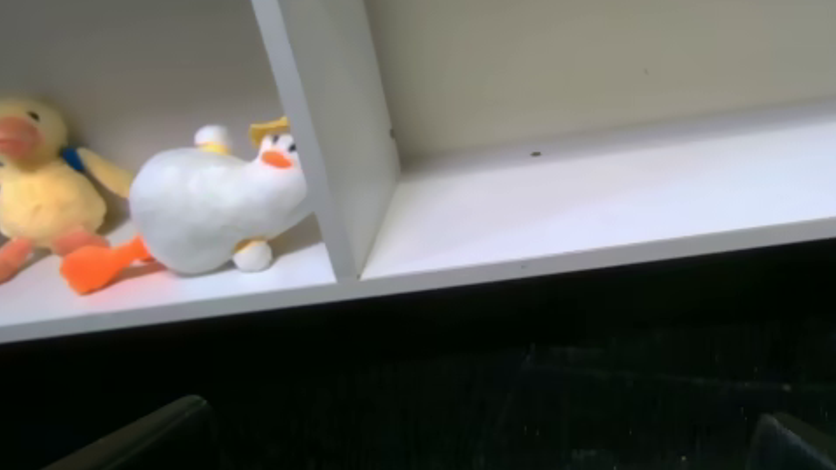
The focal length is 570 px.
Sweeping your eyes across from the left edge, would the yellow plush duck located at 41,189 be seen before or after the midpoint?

before

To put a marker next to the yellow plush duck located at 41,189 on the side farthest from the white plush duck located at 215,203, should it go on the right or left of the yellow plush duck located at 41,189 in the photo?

left

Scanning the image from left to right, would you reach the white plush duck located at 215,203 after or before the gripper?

before

